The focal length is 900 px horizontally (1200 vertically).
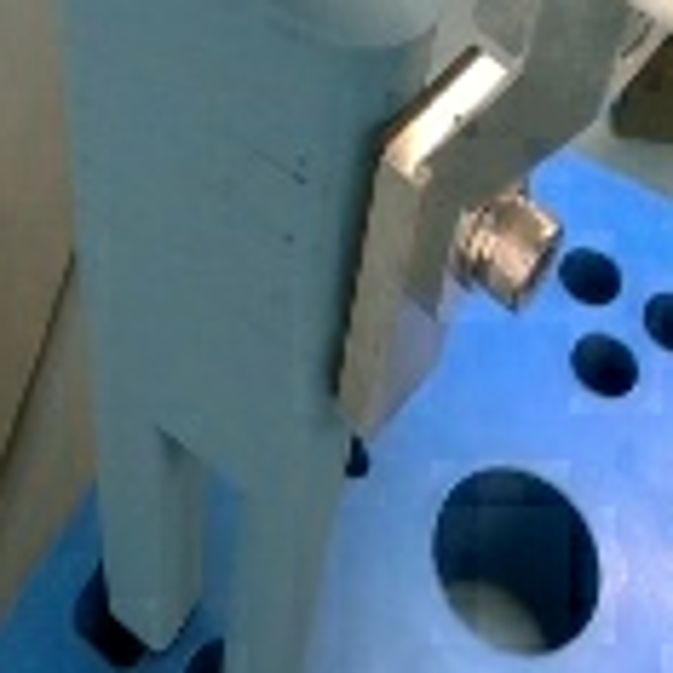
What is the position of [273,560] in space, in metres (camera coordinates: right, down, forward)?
(-0.013, 0.033, 0.176)

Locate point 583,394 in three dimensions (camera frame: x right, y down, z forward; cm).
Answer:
(7.0, 1.3, 27.7)

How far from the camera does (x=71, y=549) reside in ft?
0.791

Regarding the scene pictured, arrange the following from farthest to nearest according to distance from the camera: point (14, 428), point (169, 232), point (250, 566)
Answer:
1. point (14, 428)
2. point (250, 566)
3. point (169, 232)

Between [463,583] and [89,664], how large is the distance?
0.121m

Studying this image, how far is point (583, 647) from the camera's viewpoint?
0.237 metres

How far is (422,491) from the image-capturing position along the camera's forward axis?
257 mm

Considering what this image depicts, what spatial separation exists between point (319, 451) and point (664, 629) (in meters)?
0.124

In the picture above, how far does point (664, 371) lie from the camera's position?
282 millimetres

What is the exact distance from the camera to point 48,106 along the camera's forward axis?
0.359 metres

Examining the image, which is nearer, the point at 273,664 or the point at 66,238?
the point at 273,664

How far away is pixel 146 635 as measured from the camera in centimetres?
21.8

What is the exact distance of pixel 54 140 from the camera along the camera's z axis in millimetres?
357

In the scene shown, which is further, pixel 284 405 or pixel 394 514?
pixel 394 514

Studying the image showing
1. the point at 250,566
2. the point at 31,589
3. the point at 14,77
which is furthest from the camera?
the point at 14,77

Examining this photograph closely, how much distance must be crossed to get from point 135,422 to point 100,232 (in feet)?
0.118

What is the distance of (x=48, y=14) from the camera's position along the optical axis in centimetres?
37.0

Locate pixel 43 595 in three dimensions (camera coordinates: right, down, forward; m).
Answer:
(-0.079, 0.053, 0.233)

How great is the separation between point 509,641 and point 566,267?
0.300 feet

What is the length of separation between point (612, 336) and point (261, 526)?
0.152 meters

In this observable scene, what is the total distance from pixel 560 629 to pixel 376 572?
0.066m

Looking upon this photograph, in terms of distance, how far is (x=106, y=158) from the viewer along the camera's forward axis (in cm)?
14.4

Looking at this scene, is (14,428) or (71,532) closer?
(71,532)
